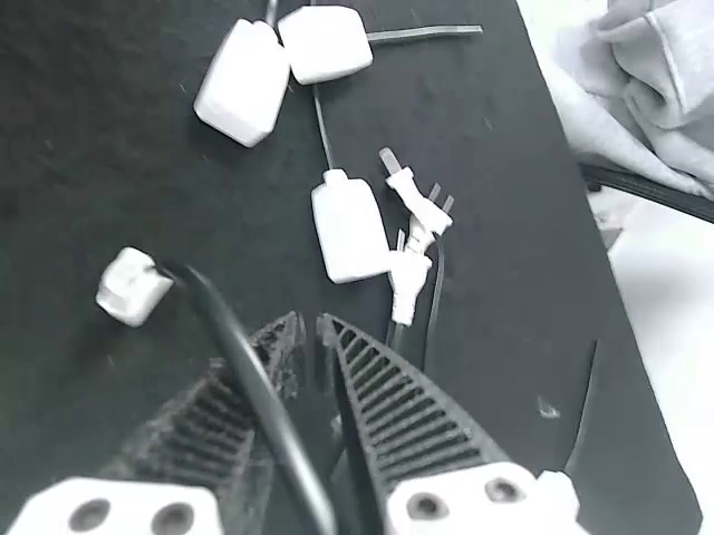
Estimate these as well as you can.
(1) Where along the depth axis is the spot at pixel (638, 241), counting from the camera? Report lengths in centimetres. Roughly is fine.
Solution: Roughly 111 centimetres
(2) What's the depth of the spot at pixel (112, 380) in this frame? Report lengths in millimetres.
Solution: Roughly 187 millimetres
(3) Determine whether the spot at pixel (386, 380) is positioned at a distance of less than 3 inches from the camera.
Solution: No
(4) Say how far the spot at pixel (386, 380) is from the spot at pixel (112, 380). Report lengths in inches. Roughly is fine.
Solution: Roughly 5 inches
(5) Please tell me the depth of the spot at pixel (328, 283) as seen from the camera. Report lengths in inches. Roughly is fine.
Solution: Roughly 10 inches
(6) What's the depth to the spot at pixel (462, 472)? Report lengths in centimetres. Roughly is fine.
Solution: Roughly 8 centimetres
